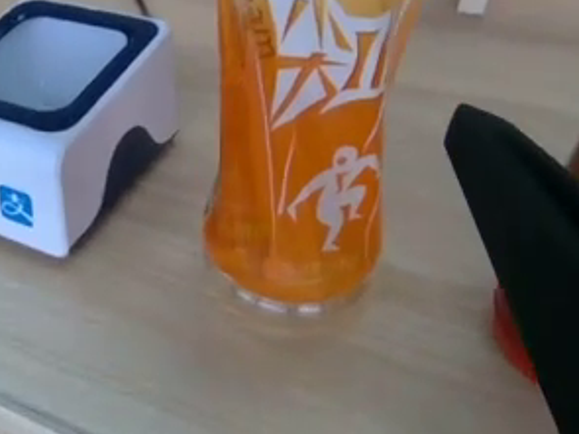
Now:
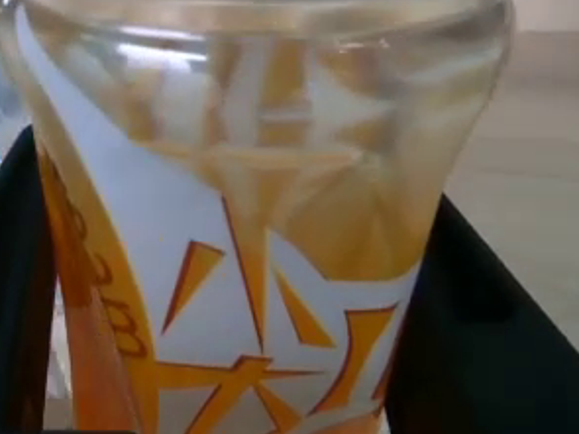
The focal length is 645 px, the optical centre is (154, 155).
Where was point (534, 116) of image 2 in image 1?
hidden
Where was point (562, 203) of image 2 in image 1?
hidden
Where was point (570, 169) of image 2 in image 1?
hidden
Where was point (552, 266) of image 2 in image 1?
hidden
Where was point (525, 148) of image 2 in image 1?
hidden
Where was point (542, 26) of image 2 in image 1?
out of view
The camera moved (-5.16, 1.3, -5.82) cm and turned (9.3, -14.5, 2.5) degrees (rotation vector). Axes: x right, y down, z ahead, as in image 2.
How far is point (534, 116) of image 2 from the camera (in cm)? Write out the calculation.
Same point in image 1: hidden, so can't triangulate
Depth ≈ 44.8 cm
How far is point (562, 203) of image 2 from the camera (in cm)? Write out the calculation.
Same point in image 1: hidden, so can't triangulate
Depth ≈ 36.1 cm
